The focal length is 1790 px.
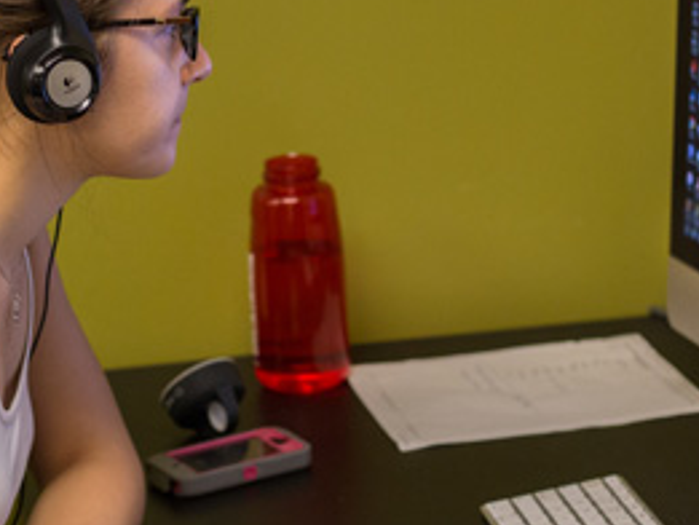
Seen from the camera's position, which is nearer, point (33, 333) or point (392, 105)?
point (33, 333)

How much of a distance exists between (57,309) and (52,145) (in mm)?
259

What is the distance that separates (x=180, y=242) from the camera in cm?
191

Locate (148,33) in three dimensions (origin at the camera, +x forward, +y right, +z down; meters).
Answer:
(1.32, -0.15, -0.17)

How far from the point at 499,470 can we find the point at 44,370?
0.41 meters

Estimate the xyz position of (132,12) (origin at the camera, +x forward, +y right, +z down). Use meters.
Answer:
(1.31, -0.16, -0.19)

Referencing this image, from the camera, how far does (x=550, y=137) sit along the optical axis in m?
1.98

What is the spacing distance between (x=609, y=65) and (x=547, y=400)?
0.42 metres

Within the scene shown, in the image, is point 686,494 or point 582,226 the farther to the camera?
point 582,226

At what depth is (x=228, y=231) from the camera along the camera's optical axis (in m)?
1.92

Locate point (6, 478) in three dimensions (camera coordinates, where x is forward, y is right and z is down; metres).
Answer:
(1.35, -0.26, 0.16)

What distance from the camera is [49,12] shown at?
1247 mm

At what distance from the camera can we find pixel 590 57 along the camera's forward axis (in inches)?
77.2

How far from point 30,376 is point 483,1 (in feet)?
2.21

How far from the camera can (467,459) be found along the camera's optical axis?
1.63 m

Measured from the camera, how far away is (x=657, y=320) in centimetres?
196

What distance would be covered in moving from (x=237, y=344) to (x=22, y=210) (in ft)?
2.04

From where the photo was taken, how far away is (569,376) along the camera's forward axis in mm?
1814

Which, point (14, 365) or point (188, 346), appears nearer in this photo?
point (14, 365)

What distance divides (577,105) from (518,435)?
46cm

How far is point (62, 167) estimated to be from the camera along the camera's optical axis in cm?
138
